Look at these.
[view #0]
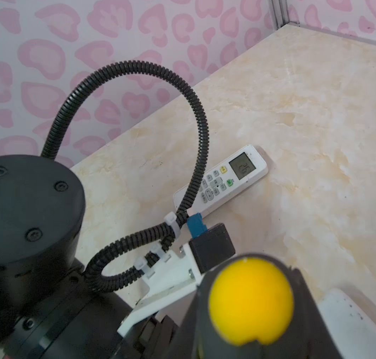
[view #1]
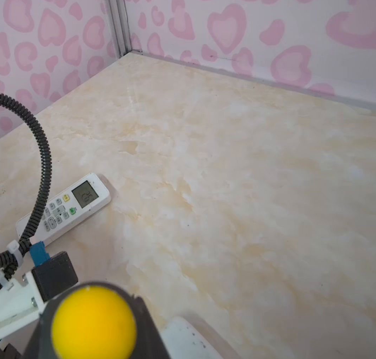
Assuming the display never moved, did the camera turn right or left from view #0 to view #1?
right
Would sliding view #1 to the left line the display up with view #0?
no
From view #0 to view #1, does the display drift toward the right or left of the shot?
left
